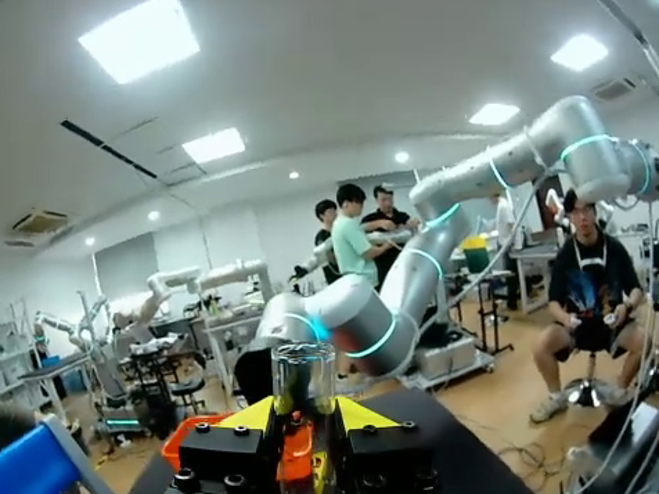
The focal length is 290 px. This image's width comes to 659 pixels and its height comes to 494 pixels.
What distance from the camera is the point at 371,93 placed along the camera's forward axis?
272.0cm

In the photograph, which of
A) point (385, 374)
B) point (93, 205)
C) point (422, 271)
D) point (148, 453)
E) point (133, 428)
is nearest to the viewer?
point (385, 374)

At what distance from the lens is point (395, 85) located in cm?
261.5

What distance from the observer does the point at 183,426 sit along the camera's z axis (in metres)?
0.476

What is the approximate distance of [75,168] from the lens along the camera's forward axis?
6.557ft

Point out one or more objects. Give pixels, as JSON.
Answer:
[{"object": "tube", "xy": [303, 374]}]

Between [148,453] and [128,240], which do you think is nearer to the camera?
[148,453]

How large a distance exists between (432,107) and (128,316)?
3784 mm

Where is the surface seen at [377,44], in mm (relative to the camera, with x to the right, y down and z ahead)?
(410, -1625, 1919)

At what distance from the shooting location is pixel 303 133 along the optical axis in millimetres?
3353

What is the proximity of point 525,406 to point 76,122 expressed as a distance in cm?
372.5

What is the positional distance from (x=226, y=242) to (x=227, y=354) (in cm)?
246.7

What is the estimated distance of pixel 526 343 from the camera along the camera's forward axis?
2254 mm

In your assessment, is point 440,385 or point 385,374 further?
point 440,385

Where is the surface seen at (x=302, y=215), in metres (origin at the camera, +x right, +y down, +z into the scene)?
(-0.485, -0.587, 5.364)

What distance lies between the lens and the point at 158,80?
1581 millimetres

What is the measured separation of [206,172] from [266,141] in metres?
0.951

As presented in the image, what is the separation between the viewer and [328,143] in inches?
151.37
